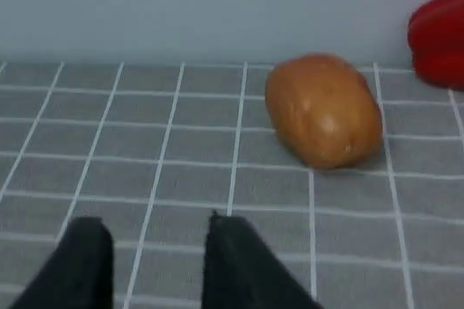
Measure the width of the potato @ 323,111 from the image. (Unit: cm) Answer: Best guess: 6.1 centimetres.
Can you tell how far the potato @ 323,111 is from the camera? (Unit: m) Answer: Around 0.467 metres.
